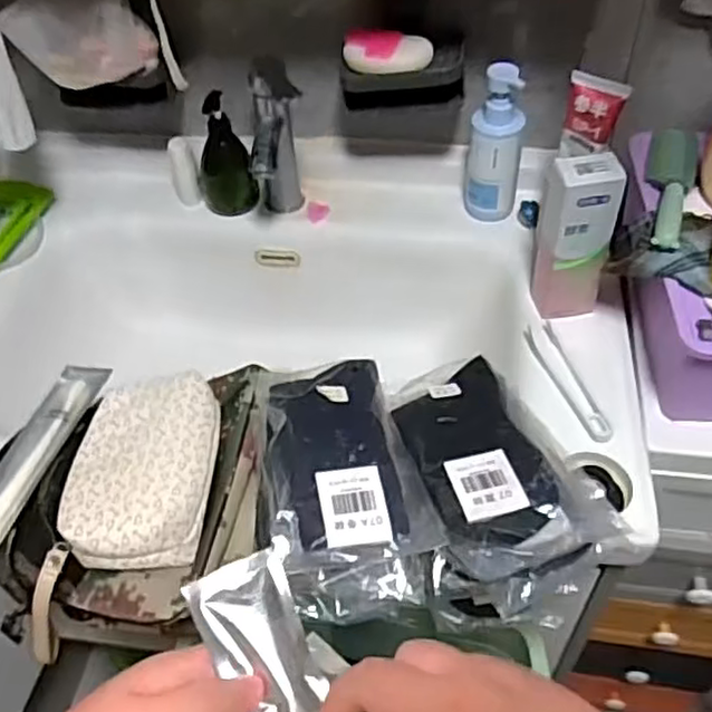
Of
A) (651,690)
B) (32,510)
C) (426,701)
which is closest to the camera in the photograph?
(426,701)

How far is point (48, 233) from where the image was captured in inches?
36.08

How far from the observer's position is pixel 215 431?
0.682 metres

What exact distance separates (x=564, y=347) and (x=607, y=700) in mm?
763

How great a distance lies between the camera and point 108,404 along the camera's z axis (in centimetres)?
70.2

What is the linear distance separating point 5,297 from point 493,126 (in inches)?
23.16

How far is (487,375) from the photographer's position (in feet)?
2.010

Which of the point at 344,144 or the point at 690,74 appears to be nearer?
the point at 690,74

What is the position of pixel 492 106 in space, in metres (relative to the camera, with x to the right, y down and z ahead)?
(0.146, -0.266, 0.787)

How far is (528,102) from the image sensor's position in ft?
2.845

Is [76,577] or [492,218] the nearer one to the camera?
[76,577]

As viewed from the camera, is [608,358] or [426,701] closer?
[426,701]

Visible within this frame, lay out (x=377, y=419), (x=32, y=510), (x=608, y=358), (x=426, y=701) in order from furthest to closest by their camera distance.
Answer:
(x=608, y=358), (x=32, y=510), (x=377, y=419), (x=426, y=701)

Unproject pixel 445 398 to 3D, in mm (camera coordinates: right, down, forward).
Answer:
(72, 35, 595)

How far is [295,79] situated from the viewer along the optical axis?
92.3 cm

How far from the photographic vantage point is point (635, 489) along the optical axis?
635mm

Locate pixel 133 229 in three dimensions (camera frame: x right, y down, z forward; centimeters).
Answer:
(-27.6, -15.7, 91.7)

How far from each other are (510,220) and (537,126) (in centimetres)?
11.3

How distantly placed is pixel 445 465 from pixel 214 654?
256 mm

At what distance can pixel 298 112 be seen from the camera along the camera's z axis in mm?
936

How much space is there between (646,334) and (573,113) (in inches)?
9.24

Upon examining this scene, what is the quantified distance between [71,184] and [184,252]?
168 mm

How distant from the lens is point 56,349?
0.862 metres
